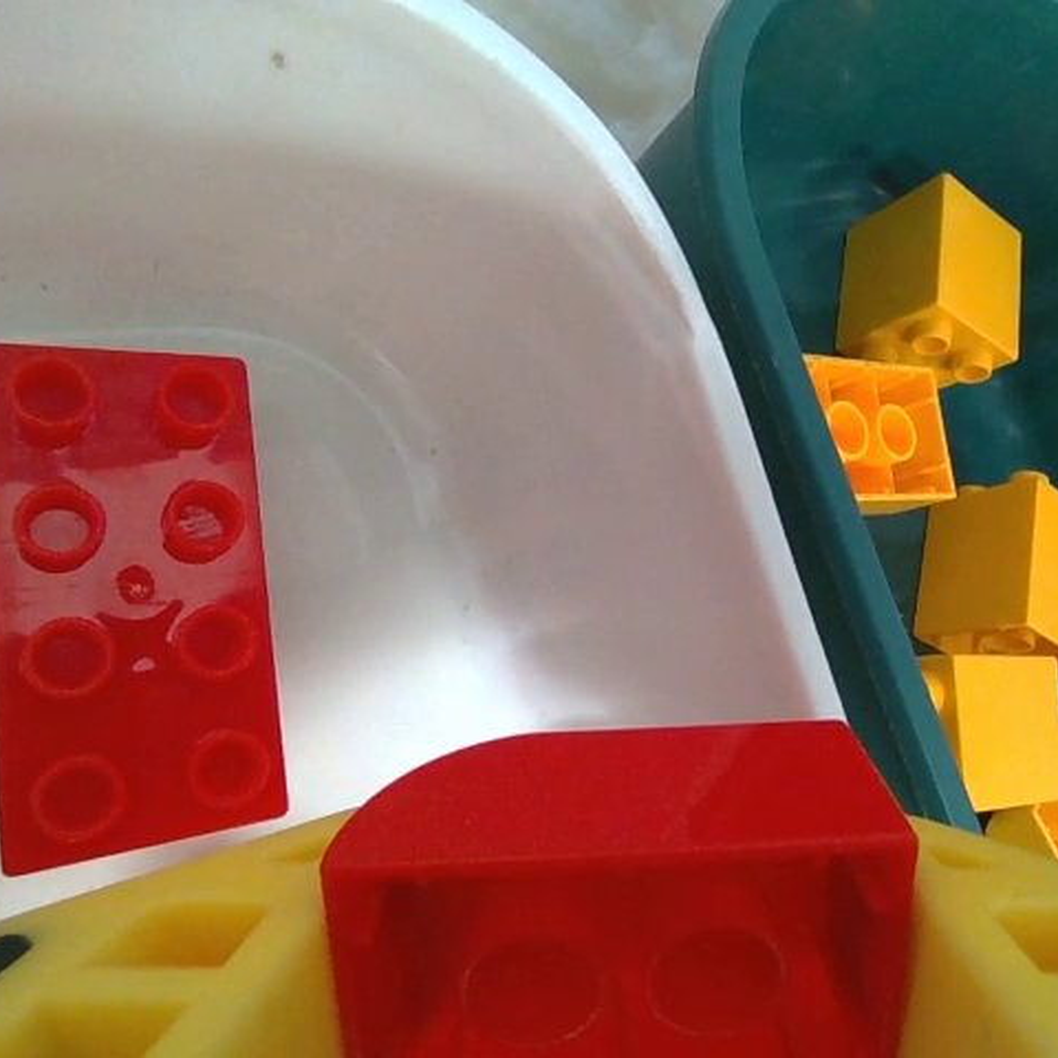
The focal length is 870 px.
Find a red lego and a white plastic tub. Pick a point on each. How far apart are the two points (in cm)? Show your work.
Red lego: pixel (137, 732), depth ≈ 10.5 cm
White plastic tub: pixel (353, 197), depth ≈ 11.8 cm
Offset across the image ≈ 7.4 cm
Depth offset = 11.8 - 10.5 = 1.3 cm
Distance = sqrt(offset across the image^2 + depth offset^2) = sqrt(7.4^2 + 1.3^2) = 7.5 cm
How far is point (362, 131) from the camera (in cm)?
10.9
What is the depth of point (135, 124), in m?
0.101
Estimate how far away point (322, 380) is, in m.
0.140
